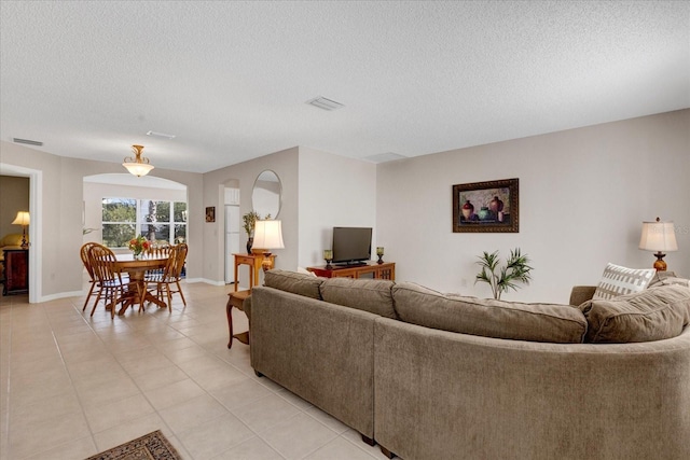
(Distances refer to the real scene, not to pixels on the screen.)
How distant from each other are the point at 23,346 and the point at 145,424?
2.38 meters

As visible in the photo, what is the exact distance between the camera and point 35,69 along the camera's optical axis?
8.38ft

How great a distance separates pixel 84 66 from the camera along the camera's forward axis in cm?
252

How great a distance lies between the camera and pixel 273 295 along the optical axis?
244 centimetres

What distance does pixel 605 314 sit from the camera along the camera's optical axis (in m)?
1.30

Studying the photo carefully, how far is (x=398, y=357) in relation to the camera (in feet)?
5.38

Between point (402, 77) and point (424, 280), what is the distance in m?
3.63

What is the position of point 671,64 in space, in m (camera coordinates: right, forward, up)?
(2.46, 2.48, 1.25)

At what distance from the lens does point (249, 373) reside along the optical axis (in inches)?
107

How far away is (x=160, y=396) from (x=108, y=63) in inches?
98.0

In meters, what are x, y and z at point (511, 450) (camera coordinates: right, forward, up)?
(0.68, 1.33, -0.90)

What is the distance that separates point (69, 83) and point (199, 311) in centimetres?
310

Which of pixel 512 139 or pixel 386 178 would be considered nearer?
pixel 512 139

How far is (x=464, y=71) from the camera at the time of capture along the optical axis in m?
2.59

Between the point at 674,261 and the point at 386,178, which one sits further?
the point at 386,178

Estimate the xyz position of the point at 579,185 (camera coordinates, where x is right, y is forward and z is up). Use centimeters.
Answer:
(287, 403, 54)

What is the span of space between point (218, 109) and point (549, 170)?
4.07m

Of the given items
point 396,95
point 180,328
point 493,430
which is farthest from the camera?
point 180,328

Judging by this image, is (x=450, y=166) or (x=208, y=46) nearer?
(x=208, y=46)

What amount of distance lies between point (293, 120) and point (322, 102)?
0.64 meters

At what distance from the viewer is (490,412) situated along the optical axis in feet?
4.50

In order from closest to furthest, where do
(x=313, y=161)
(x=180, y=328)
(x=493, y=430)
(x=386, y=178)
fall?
(x=493, y=430), (x=180, y=328), (x=313, y=161), (x=386, y=178)

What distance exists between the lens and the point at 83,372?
2734 mm
